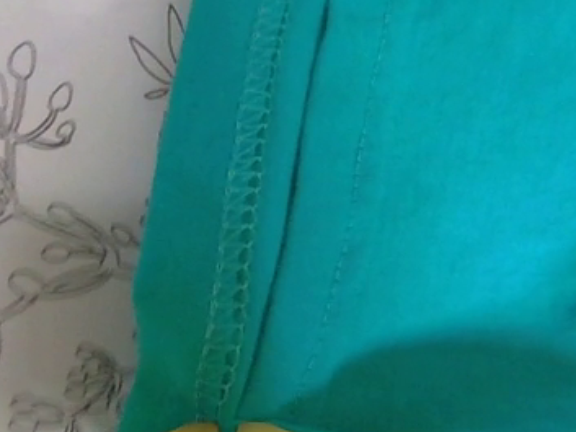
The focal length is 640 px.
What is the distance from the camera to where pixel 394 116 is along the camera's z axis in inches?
4.86

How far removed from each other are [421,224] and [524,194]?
0.079 ft

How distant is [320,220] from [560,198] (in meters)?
0.05

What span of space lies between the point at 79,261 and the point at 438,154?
0.231ft

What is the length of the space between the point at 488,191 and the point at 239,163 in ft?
0.17

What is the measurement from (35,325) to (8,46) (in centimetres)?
4.7

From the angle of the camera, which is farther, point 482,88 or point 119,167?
point 482,88

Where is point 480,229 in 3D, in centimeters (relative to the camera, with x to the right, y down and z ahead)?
(3.7, 0.3, 13.0)

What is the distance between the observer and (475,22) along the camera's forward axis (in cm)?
13.0

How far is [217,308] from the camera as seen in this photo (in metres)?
0.10

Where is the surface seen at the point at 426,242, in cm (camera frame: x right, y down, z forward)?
(2.6, 0.5, 12.5)

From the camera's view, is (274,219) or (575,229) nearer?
(274,219)

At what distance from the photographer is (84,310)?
0.351 ft

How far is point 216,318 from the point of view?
102mm

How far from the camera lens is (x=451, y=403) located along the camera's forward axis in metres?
0.12

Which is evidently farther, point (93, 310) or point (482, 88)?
point (482, 88)

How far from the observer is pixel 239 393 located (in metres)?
0.10

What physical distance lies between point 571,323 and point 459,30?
2.52 inches

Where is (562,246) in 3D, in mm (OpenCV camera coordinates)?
(56, 6, 137)

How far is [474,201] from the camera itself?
0.423 feet

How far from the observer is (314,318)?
4.56 inches
